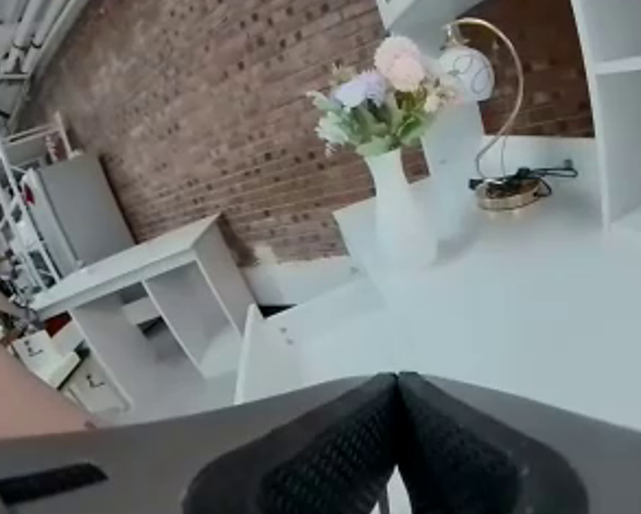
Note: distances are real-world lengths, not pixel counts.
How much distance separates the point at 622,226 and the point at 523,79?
2.872 ft

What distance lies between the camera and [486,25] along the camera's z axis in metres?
0.489

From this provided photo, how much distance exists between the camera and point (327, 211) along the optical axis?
166.7 centimetres

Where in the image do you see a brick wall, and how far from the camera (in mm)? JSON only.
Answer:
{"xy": [208, 71], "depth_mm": 1621}

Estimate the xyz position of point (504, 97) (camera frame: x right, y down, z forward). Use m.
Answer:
(0.667, -0.592, 1.006)

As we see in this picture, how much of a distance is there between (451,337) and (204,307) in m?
1.796

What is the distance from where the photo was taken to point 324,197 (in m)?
1.637

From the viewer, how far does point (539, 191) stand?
59.1cm

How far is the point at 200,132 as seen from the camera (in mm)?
1851

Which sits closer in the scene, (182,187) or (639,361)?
(639,361)

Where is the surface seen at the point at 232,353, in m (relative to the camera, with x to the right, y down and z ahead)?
(-0.502, 0.546, 1.904)

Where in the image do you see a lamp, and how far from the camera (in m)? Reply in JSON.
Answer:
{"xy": [462, 66], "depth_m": 0.535}

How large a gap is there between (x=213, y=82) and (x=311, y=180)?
0.775m

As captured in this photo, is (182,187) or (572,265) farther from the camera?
(182,187)

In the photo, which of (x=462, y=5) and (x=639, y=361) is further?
(x=462, y=5)

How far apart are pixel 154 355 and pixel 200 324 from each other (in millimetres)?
609

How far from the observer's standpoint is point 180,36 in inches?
63.27

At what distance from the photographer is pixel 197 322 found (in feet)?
6.264

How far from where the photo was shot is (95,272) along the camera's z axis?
187.5 centimetres
